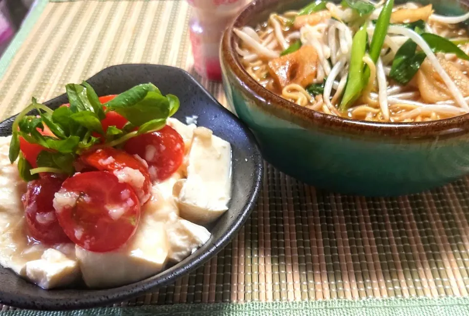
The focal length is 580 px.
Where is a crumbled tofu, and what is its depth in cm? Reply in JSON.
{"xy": [205, 179], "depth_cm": 24.0}
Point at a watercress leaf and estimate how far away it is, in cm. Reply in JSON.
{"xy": [144, 109], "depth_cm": 23.2}
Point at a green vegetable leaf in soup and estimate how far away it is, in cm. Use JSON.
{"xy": [355, 69], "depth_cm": 25.8}
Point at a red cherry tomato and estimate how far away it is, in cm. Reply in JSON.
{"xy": [97, 210], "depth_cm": 21.2}
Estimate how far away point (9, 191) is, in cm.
23.1
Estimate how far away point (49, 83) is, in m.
0.341
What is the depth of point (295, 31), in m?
0.302
